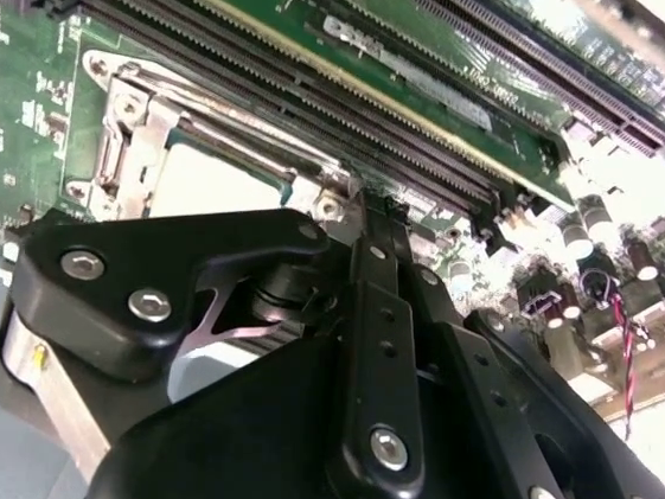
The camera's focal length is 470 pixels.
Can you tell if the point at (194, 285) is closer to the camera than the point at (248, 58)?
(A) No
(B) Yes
(B) Yes
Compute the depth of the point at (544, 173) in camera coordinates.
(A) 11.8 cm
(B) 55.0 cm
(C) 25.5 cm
(A) 11.8 cm
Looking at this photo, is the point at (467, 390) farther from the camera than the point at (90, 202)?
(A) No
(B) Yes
(A) No
